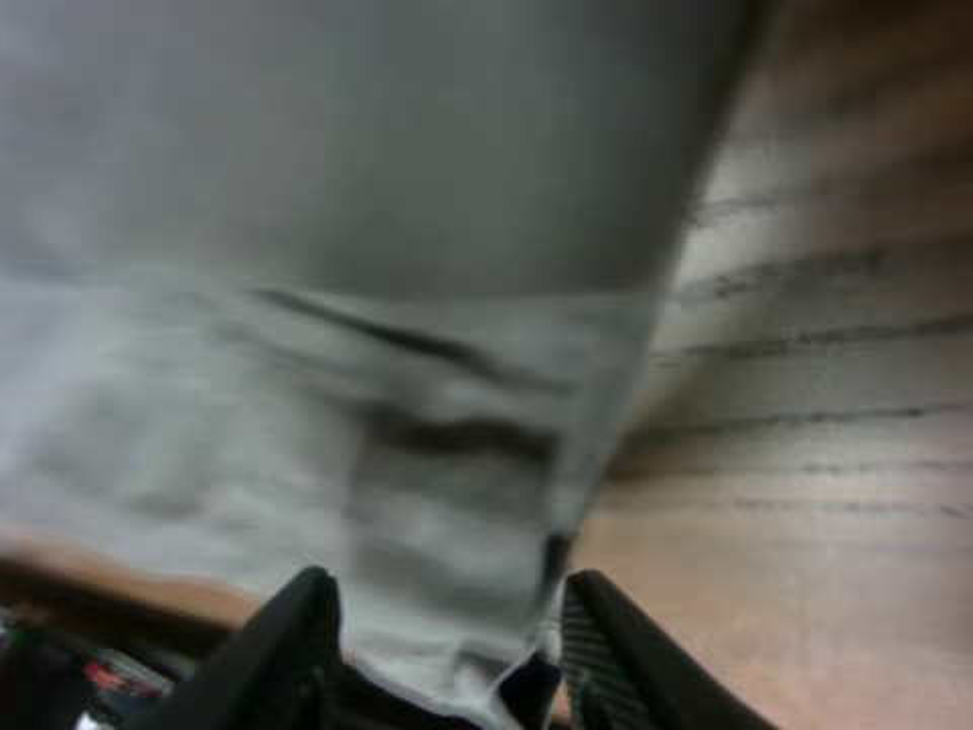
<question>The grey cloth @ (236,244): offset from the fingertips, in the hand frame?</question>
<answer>Looks like 2.8 cm to the left, 4.9 cm up and 1.2 cm forward.</answer>
